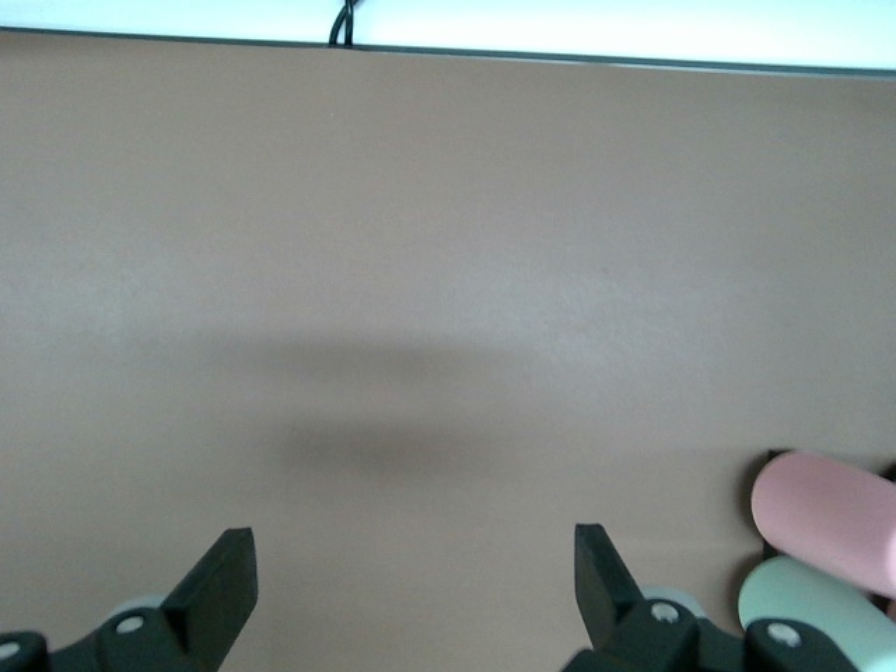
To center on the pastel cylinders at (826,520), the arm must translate right.
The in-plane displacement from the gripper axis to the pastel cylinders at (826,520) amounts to 248 mm to the right and 74 mm down.
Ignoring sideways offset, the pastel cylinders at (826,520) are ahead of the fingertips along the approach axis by 163 mm.
